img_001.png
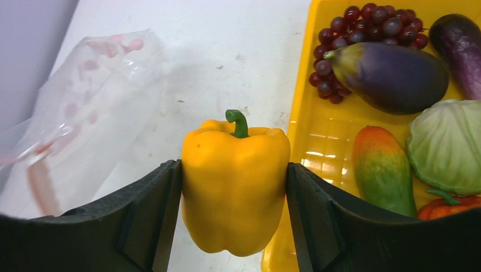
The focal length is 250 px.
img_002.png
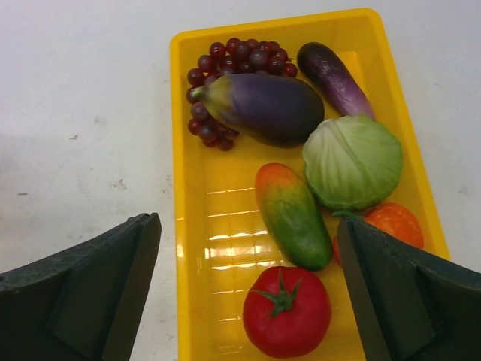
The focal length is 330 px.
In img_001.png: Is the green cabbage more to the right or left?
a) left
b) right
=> b
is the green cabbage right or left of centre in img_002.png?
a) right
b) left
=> a
